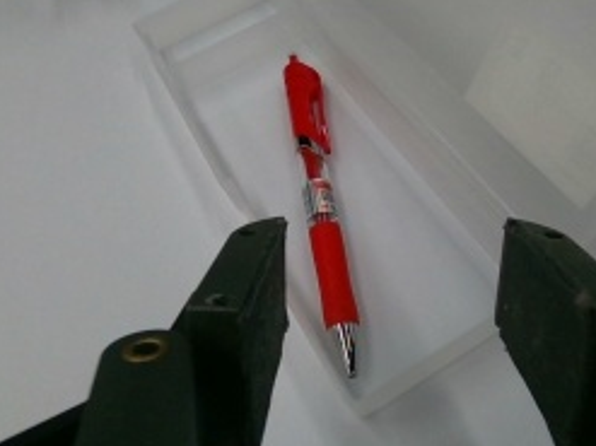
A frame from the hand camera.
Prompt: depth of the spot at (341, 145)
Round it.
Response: About 22 centimeters.

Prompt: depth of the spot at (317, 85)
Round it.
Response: About 23 centimeters.

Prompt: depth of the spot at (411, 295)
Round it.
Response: About 18 centimeters.

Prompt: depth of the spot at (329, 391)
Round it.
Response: About 17 centimeters.

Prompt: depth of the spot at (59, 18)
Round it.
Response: About 31 centimeters.

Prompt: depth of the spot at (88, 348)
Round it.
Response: About 20 centimeters.

